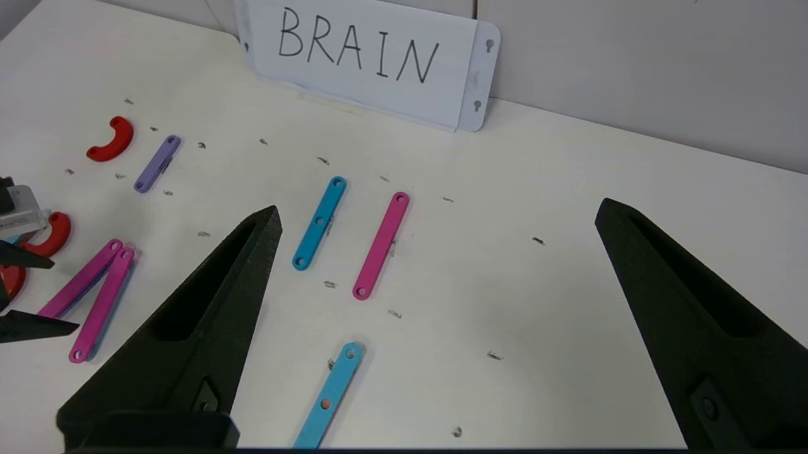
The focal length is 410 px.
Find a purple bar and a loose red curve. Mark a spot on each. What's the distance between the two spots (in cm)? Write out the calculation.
Purple bar: at (156, 162), depth ≈ 52.5 cm
Loose red curve: at (123, 141), depth ≈ 54.7 cm
Difference in the image plane ≈ 6.7 cm
Depth difference = 54.7 − 52.5 = 2.2 cm
Total distance = √(difference in the image plane² + depth difference²) = √(6.7² + 2.2²) = 7.1 cm
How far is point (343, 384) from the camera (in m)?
0.38
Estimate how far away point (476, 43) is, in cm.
43.0
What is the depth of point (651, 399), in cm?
35.7
